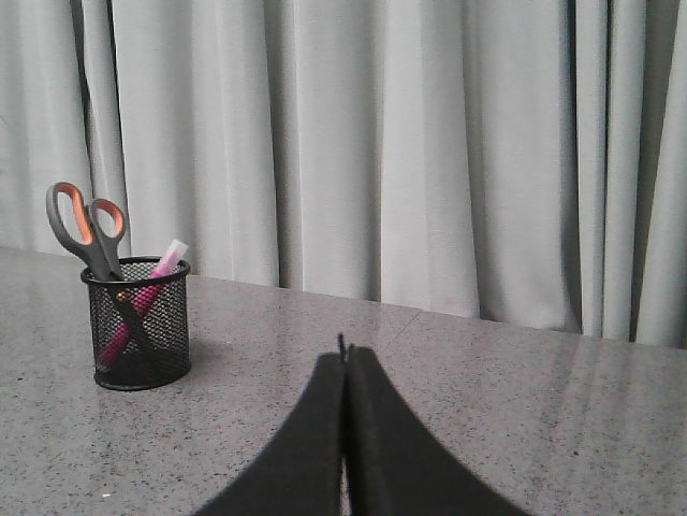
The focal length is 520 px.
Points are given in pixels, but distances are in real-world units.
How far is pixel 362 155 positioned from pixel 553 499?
465 mm

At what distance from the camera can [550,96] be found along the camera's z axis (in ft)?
1.925

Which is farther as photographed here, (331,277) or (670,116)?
(331,277)

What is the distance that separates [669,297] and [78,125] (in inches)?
33.88

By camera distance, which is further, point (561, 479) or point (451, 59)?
point (451, 59)

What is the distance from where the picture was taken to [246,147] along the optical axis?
2.345 ft

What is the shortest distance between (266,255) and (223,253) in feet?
0.302

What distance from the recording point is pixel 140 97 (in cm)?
77.4

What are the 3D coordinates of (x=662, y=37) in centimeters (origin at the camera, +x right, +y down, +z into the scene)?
(32.2, -21.4, 54.1)

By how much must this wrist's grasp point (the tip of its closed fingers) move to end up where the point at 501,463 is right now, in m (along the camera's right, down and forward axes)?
(0.103, 0.113, 0.238)

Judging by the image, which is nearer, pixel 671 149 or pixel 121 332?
pixel 121 332

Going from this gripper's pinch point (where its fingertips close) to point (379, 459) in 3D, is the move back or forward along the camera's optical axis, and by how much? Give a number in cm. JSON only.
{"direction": "back", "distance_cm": 4.5}

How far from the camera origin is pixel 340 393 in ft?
0.302

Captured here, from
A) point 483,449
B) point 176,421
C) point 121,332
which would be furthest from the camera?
point 121,332

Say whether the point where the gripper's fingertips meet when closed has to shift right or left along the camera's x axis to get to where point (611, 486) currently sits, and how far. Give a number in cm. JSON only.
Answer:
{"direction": "right", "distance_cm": 16.5}

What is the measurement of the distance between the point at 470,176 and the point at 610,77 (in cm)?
17.6

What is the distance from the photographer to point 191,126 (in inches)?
31.67

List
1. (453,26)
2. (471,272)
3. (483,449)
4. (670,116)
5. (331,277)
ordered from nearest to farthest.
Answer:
1. (483,449)
2. (670,116)
3. (453,26)
4. (471,272)
5. (331,277)

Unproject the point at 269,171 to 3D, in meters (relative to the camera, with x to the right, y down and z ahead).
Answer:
(-0.108, -0.105, 0.732)

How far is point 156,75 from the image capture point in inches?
30.11

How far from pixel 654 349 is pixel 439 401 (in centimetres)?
26.9

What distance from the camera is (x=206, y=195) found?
0.815m

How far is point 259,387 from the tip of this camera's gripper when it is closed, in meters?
0.356

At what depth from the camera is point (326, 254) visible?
0.707 m

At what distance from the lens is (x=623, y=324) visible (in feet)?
1.931

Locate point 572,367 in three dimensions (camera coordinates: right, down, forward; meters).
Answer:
(0.215, 0.115, 0.507)

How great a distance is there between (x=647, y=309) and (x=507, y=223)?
0.578ft
